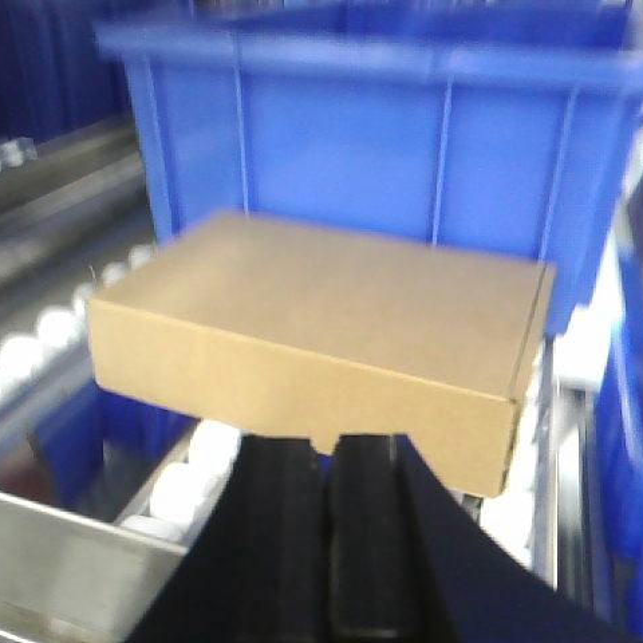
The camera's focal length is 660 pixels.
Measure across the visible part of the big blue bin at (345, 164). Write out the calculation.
Physical span ≈ 31.4 cm
Endpoints: (145, 159), (622, 171)
Apparent span = √((622 − 145)² + (171 − 159)²) = 477 px
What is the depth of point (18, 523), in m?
0.27
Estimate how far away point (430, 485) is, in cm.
9.6
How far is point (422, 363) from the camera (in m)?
0.30
